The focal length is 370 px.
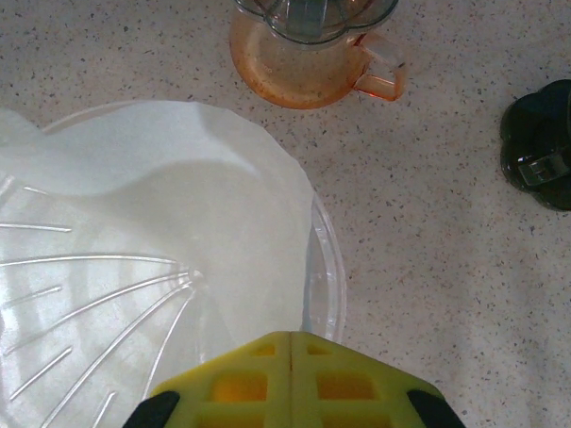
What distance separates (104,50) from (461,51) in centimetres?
27.4

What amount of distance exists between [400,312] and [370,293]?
0.085ft

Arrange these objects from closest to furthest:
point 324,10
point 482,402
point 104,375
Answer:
point 104,375
point 324,10
point 482,402

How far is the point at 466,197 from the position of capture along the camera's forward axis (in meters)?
0.276

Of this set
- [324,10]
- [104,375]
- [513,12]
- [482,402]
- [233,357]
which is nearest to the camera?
[233,357]

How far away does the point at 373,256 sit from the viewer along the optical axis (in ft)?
0.890

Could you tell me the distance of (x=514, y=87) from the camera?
283 millimetres

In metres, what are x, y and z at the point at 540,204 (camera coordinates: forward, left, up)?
(0.277, -0.193, 0.008)

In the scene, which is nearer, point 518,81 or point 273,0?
point 273,0

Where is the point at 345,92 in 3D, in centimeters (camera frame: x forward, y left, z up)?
(26.6, -4.4, 8.7)

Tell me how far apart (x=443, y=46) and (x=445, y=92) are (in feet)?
0.122

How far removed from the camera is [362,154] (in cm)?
27.7

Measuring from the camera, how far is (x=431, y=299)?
0.270m

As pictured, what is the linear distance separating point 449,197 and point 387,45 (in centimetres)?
12.5

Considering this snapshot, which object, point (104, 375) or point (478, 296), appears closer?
point (104, 375)

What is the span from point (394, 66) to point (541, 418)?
0.270 m

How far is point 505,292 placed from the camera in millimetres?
271

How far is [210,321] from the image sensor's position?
5.46 inches

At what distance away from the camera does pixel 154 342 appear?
0.479 feet

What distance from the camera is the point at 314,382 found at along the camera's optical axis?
0.067 m

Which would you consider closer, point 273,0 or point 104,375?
point 104,375

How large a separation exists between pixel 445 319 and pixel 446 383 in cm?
4.6

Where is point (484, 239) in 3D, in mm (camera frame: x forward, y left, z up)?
(274, -149, -19)
